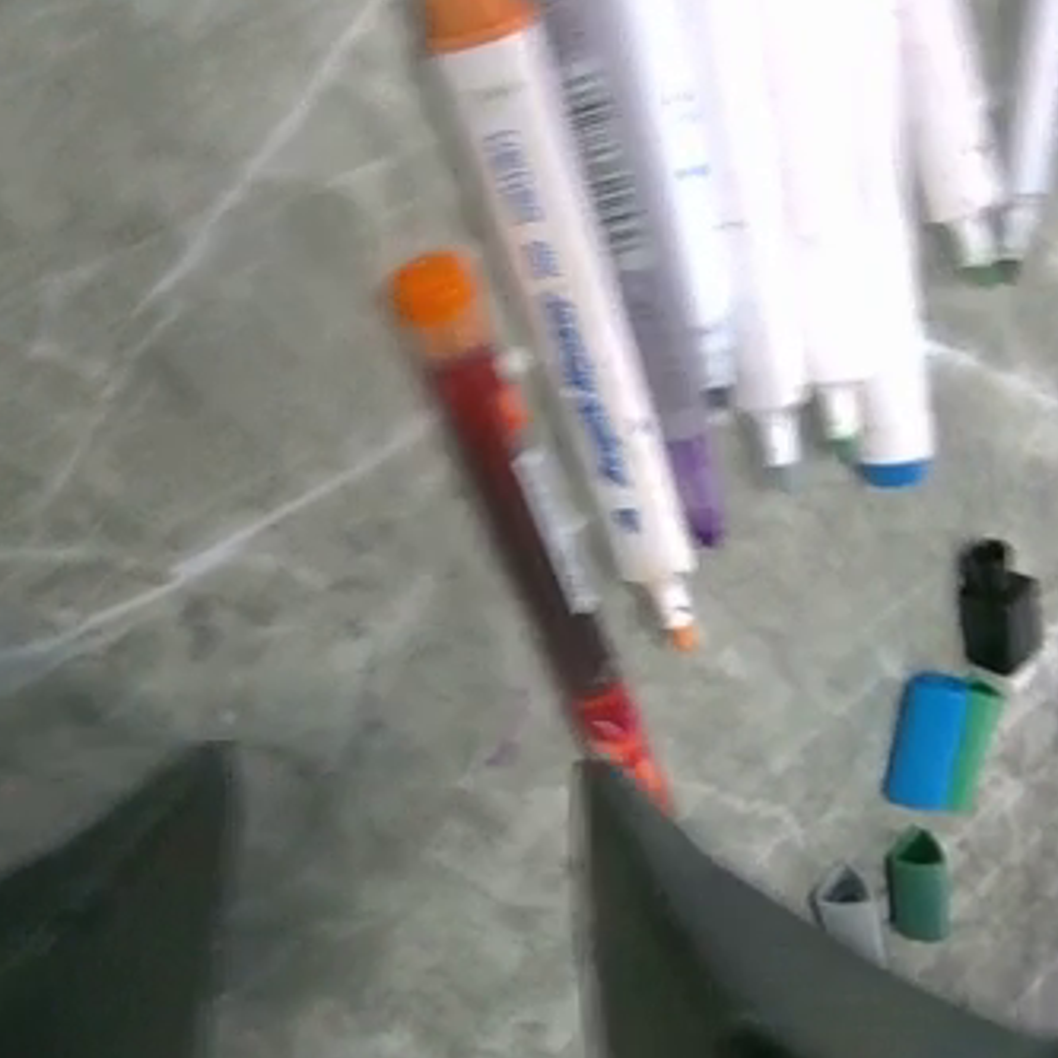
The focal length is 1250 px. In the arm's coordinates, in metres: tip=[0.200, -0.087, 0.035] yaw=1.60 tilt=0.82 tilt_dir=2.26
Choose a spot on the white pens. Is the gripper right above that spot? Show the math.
White pens: at (779, 150)
Where the gripper would land: (275, 696)
Gap right in the picture ≈ 0.085 m
Gap up in the picture ≈ 0.069 m
Picture right, in the arm's axes = (cos(yaw), sin(yaw)) = (cos(1.60), sin(1.60)) = (-0.029, 1.000)
Picture up, in the arm's axes = (-sin(yaw), cos(yaw)) = (-1.000, -0.029)
Move = gap right × picture right + gap up × picture up = 0.085 × (-0.029, 1.000) + 0.069 × (-1.000, -0.029) = (-0.071, 0.083) m
Target = tip + move = (0.200, -0.087) + (-0.071, 0.083) = (0.129, -0.004) m
Length of the move = √((-0.071)² + 0.083²) = 0.109 m
Lined up (within 0.02 m)? 0.109 ≥ 0.02, so no
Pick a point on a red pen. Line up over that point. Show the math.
Red pen: at (525, 516)
Where the gripper would land: (275, 696)
Gap right in the picture ≈ 0.041 m
Gap up in the picture ≈ 0.019 m
Picture right, in the arm's axes = (cos(yaw), sin(yaw)) = (cos(1.60), sin(1.60)) = (-0.029, 1.000)
Picture up, in the arm's axes = (-sin(yaw), cos(yaw)) = (-1.000, -0.029)
Move = gap right × picture right + gap up × picture up = 0.041 × (-0.029, 1.000) + 0.019 × (-1.000, -0.029) = (-0.020, 0.040) m
Target = tip + move = (0.200, -0.087) + (-0.020, 0.040) = (0.180, -0.047) m
Length of the move = √((-0.020)² + 0.040²) = 0.045 m
Lined up before the move (within 0.02 m)? 0.045 ≥ 0.02, so no
